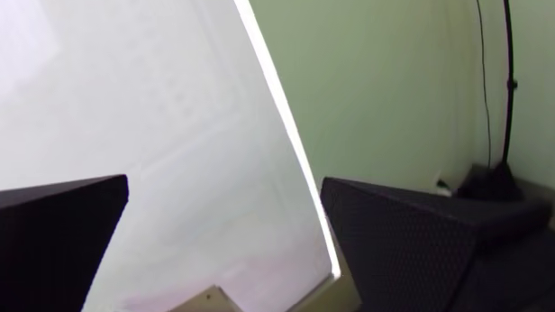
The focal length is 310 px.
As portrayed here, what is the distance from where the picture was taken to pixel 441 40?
86.3 centimetres

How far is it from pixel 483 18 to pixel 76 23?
1.11 m

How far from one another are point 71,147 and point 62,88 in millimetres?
84

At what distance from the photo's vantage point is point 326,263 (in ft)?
2.53

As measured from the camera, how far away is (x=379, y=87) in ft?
2.30

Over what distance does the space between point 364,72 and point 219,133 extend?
361 millimetres

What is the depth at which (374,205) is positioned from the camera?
0.08 meters

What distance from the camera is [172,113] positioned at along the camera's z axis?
434 mm

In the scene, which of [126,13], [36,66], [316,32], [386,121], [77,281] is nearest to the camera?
[77,281]

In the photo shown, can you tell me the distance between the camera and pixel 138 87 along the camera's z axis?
39.3 centimetres

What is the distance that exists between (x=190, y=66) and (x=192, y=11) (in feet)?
0.27

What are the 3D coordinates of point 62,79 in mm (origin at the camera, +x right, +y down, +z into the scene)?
(-281, -93, 327)

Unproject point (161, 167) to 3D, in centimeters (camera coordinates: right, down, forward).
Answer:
(-17.4, 2.0, 44.8)

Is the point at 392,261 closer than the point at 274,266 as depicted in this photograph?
Yes

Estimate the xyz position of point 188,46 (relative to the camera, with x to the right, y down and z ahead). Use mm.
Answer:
(-128, -159, 418)

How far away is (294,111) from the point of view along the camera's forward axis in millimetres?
561

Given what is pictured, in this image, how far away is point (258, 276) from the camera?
2.097 feet

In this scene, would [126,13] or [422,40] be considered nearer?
[126,13]

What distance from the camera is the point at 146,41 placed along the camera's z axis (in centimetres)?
37.9

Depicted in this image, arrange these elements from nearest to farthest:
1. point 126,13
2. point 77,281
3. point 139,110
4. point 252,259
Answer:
point 77,281 → point 126,13 → point 139,110 → point 252,259

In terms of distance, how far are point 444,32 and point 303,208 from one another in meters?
0.75

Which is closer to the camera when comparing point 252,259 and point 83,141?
point 83,141

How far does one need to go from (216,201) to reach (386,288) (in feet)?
1.54
